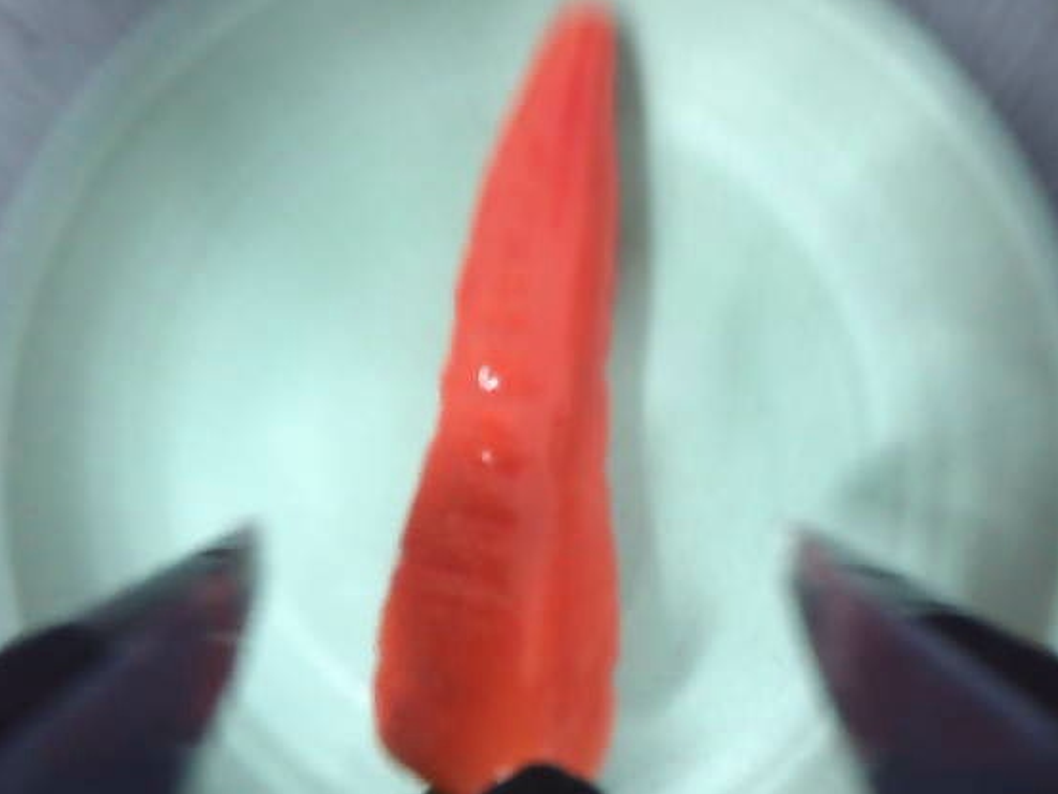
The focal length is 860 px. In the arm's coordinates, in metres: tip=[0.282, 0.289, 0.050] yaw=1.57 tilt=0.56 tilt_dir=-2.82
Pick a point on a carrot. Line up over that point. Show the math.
Carrot: at (513, 460)
Where the gripper would land: (527, 544)
Offset right in the picture ≈ -0.002 m
Offset up in the picture ≈ 0.013 m
Picture right, in the arm's axes = (cos(yaw), sin(yaw)) = (cos(1.57), sin(1.57)) = (0.001, 1.000)
Picture up, in the arm's axes = (-sin(yaw), cos(yaw)) = (-1.000, 0.001)
Move = offset right × picture right + offset up × picture up = -0.002 × (0.001, 1.000) + 0.013 × (-1.000, 0.001) = (-0.013, -0.002) m
New position = tip + move = (0.282, 0.289) + (-0.013, -0.002) = (0.269, 0.287) m
Distance to move = √((-0.013)² + (-0.002)²) = 0.013 m
Lined up before the move (within 0.02 m)? 0.013 < 0.02, so yes
